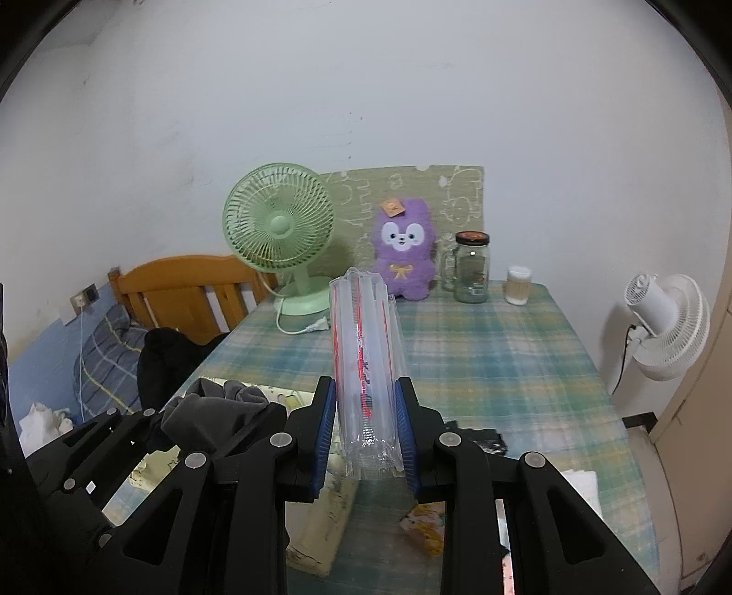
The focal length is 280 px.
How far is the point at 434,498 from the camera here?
0.215 feet

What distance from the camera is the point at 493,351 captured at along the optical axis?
423 millimetres

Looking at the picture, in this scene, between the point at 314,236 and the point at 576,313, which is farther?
the point at 576,313

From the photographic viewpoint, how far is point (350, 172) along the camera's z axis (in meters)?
0.59

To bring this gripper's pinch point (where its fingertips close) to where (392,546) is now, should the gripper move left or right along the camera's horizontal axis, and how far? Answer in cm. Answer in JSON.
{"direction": "right", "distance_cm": 2.6}

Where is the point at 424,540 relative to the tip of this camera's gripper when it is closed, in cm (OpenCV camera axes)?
(5.1, 15.6, 5.0)

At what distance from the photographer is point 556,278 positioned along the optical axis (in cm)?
59.6

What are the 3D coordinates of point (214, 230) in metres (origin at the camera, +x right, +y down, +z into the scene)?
(-0.441, -0.250, 0.727)

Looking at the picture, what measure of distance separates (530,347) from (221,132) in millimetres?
873

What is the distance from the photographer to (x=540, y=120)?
1.383 ft

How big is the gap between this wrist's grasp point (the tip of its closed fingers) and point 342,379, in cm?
1.7

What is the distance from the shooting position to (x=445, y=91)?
0.45 metres

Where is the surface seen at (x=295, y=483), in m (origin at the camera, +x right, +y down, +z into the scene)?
(-0.018, 0.045, 0.065)

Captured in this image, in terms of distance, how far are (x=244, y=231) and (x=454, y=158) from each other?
18.08 inches

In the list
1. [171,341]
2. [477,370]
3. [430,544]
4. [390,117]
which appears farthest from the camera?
[171,341]

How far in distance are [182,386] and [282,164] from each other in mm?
432

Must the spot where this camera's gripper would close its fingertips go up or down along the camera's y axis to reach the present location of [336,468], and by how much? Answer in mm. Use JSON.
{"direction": "down", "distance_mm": 80}

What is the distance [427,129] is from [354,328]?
57.0 cm

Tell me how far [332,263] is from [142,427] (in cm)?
64.7

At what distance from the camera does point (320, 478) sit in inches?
2.87

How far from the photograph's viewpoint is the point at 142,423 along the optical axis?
0.319 ft

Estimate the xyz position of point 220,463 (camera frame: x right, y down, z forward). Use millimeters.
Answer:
(-44, 45, 69)

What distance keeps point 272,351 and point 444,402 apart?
0.31m

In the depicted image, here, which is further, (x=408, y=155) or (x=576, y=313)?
(x=576, y=313)

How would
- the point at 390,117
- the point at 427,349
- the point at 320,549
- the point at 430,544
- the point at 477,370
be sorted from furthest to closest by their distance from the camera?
1. the point at 390,117
2. the point at 427,349
3. the point at 477,370
4. the point at 430,544
5. the point at 320,549

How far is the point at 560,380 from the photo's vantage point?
33.7 cm

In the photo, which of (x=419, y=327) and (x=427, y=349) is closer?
(x=427, y=349)
